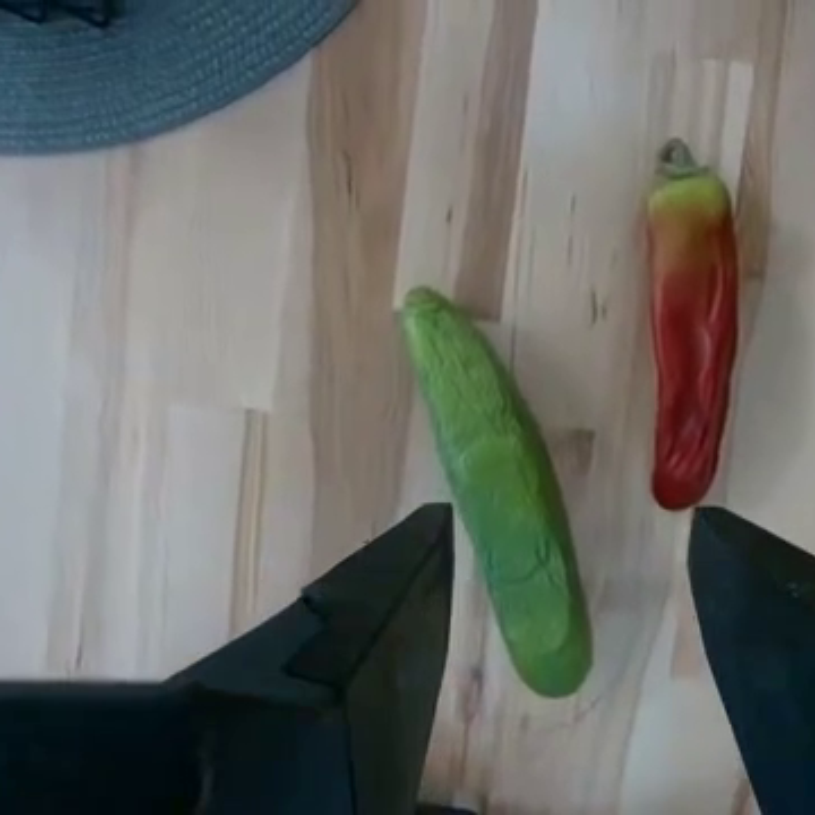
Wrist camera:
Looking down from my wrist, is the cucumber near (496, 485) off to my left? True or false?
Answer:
True.
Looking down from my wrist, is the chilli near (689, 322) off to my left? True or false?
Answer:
False.
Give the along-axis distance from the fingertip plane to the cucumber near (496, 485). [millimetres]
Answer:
147
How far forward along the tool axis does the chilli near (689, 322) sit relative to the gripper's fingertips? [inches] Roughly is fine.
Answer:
6
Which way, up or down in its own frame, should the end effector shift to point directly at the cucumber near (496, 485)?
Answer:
down
